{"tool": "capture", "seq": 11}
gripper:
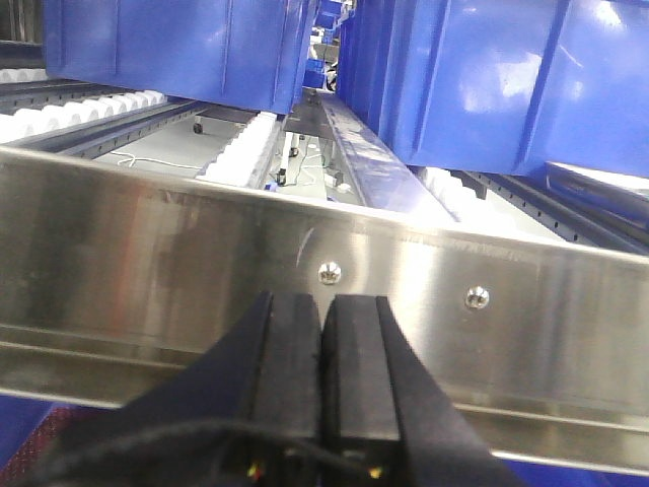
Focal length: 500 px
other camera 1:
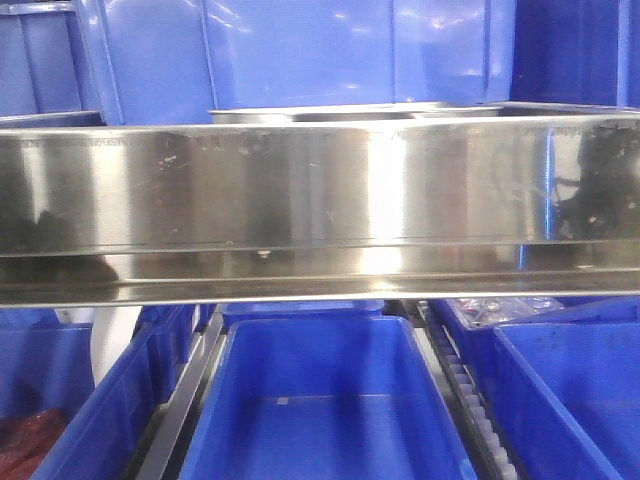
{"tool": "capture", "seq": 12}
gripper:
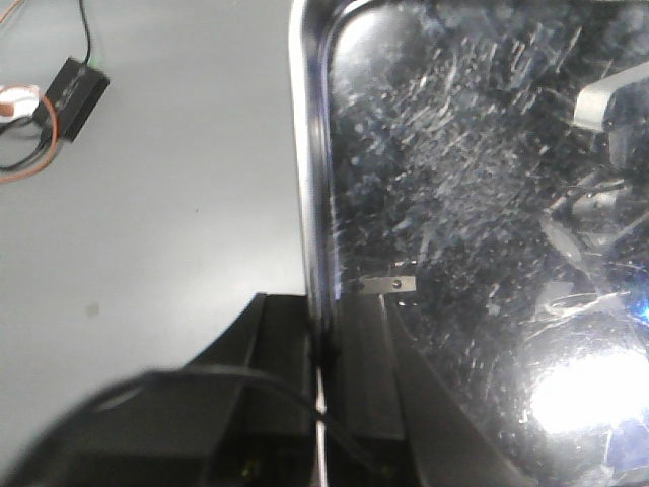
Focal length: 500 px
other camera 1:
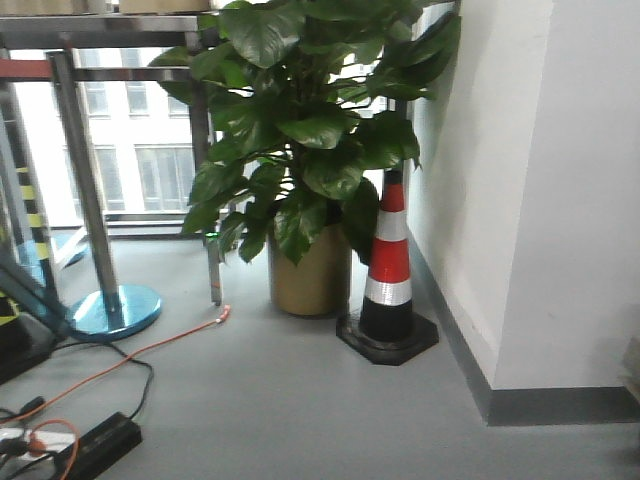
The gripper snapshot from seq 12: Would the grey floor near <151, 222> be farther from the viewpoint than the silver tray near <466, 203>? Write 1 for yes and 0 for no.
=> 1
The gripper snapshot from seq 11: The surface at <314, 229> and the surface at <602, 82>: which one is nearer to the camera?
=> surface at <314, 229>
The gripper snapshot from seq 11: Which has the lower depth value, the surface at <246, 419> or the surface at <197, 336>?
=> surface at <246, 419>
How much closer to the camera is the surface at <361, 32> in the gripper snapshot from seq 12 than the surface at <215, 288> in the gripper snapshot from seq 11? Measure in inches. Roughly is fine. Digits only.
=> 1
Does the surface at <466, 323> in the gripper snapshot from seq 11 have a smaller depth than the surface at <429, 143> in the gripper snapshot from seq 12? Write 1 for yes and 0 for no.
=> 0
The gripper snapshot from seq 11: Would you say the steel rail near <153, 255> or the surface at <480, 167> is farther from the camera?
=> surface at <480, 167>
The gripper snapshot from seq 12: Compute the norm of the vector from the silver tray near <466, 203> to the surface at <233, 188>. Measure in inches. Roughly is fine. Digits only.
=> 42
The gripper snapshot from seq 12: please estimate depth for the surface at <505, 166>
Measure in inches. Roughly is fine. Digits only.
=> 7
